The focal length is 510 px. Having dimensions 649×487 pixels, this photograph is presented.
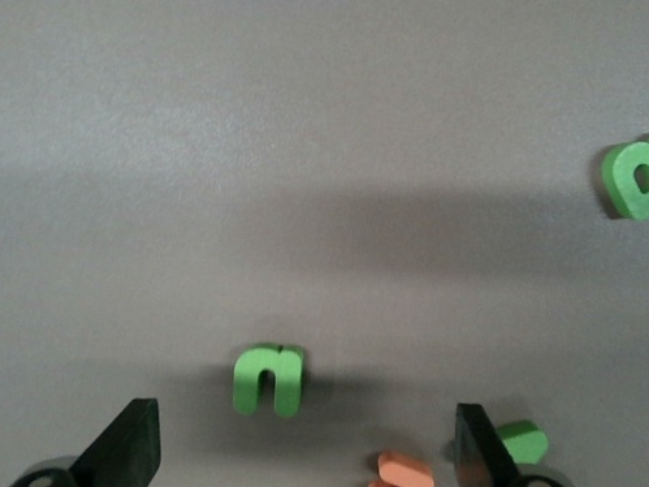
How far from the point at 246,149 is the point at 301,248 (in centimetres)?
4.0

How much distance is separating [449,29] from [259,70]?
2.61 inches

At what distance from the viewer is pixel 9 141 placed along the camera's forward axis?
0.179 m

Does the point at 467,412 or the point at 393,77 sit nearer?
the point at 467,412

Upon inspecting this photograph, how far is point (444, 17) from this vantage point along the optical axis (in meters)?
0.168

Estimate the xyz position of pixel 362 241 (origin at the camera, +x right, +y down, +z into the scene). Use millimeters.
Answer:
(13, -1, 179)

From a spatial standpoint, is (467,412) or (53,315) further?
(53,315)

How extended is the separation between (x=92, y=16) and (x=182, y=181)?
64 millimetres

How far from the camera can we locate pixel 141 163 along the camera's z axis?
0.178 meters

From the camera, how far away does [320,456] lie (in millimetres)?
189

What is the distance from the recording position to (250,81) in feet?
0.570

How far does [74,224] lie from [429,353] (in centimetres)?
13.6

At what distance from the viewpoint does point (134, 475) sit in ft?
0.447

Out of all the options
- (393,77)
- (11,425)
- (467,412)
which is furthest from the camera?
(11,425)

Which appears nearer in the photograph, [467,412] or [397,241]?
[467,412]

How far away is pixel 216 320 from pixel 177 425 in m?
0.043

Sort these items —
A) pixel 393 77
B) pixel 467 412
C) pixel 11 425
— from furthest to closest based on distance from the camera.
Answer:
1. pixel 11 425
2. pixel 393 77
3. pixel 467 412

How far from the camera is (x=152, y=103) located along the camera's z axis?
17.6 centimetres

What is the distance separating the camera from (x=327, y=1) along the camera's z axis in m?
0.169

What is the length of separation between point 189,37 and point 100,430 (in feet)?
0.481

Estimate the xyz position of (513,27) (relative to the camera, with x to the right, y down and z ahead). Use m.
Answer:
(0.064, -0.073, 0.168)

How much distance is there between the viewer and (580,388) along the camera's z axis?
0.596 ft

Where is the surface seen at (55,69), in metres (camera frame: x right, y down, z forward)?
(-0.093, -0.060, 0.176)
